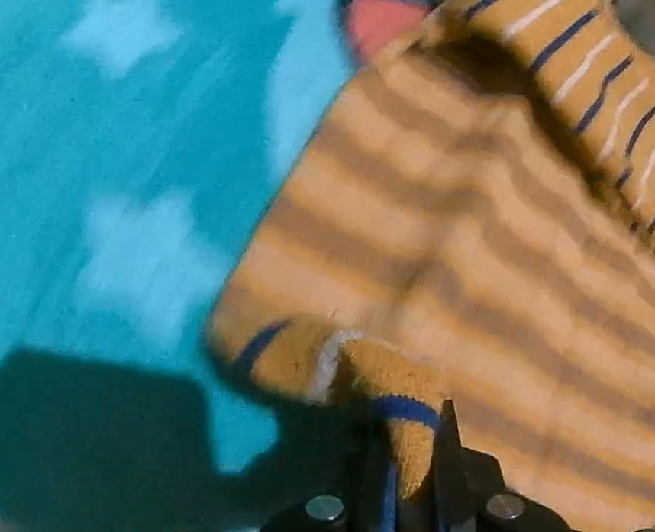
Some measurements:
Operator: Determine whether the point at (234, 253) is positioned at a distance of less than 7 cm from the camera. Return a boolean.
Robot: False
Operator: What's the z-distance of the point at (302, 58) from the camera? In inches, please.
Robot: 8 in
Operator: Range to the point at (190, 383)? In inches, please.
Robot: 6 in
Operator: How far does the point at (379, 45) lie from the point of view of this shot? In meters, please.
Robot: 0.23 m
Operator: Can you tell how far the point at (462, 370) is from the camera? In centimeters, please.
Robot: 17 cm
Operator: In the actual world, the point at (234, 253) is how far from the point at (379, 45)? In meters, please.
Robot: 0.14 m
